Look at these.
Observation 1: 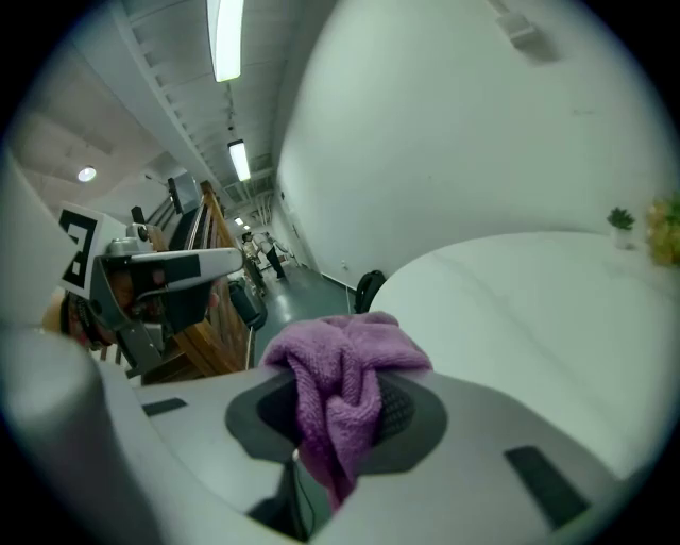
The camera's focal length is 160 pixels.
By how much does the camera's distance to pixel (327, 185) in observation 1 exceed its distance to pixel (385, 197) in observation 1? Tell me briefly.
1.6 feet.
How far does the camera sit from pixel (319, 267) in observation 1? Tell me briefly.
9.4 feet.
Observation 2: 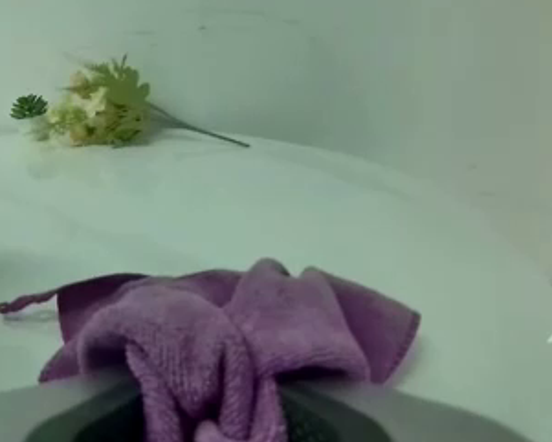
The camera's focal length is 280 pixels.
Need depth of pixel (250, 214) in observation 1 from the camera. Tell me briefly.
About 11.6 feet from the camera.
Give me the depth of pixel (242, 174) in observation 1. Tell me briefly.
Somewhere near 6.9 feet.
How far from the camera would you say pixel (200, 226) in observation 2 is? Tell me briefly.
0.7 feet from the camera.
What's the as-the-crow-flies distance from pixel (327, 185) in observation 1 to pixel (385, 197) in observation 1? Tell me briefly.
Just about 2.3 feet.
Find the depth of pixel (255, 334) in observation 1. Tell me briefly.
6.1 feet.
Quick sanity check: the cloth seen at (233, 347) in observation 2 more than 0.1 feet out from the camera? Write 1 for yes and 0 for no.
1
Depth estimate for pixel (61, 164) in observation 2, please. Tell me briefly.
1.0 feet from the camera.
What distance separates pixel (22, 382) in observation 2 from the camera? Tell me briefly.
Roughly 0.3 feet from the viewpoint.
